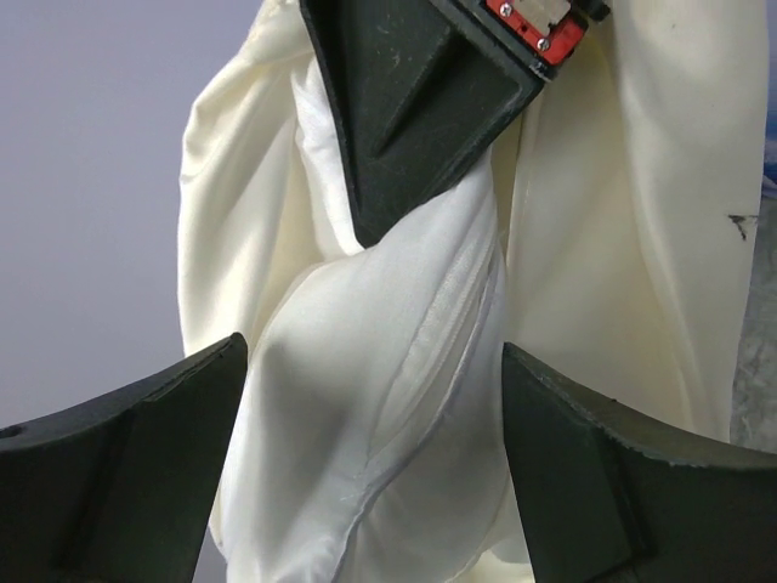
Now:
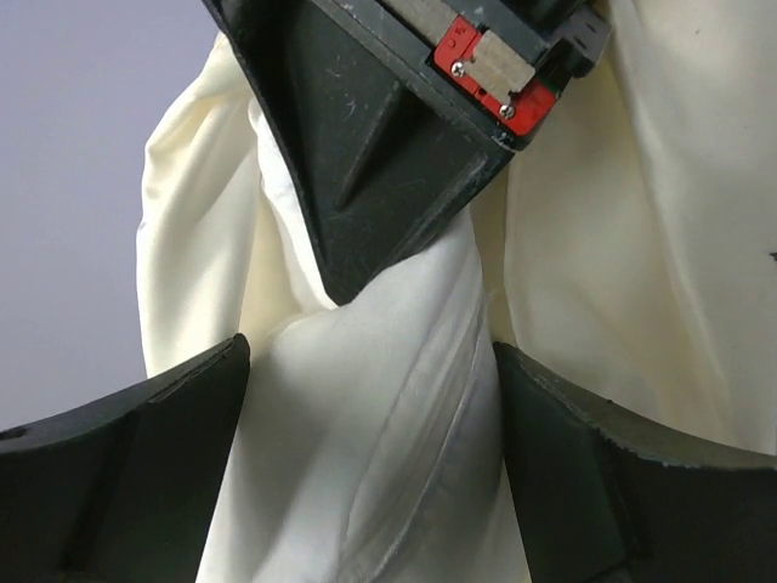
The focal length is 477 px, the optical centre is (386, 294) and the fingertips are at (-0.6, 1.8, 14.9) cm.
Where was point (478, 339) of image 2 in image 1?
[488, 281]
